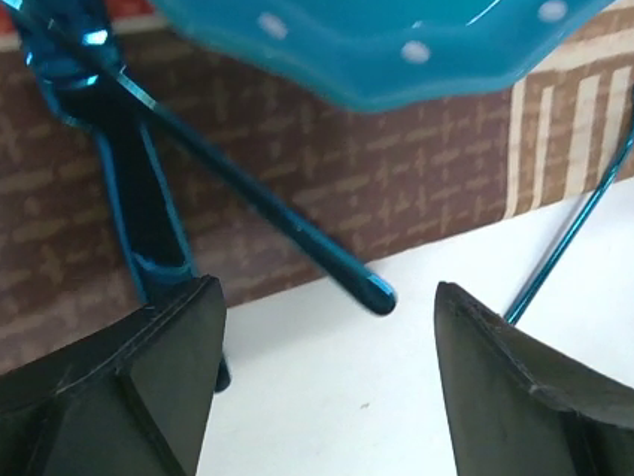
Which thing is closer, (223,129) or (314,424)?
(223,129)

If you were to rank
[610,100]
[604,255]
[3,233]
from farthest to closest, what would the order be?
[604,255] → [610,100] → [3,233]

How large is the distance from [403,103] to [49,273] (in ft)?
0.338

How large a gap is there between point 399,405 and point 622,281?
0.465 feet

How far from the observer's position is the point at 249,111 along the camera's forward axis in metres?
0.161

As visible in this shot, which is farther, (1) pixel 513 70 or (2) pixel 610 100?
(2) pixel 610 100

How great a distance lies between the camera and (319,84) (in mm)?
140

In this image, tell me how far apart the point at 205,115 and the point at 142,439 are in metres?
0.086

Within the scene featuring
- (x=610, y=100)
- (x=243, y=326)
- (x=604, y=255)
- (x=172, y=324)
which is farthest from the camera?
(x=604, y=255)

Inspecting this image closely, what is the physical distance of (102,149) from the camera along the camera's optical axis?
0.145 metres

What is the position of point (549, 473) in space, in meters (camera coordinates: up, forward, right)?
(-0.027, 0.066, 0.027)

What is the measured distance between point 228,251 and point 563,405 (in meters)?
0.122

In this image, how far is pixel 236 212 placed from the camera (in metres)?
0.173

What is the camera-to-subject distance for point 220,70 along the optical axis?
152mm

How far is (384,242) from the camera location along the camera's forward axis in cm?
20.4

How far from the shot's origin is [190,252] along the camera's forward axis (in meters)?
0.169

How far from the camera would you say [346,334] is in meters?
0.221

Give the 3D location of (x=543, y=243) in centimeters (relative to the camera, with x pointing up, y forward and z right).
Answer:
(-0.3, 25.1, 9.9)

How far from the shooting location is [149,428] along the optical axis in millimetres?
105

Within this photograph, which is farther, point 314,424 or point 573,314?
point 573,314

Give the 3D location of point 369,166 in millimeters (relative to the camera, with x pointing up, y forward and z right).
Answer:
(23, 187, 17)

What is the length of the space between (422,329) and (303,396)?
5.6 centimetres

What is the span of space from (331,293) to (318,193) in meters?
0.041
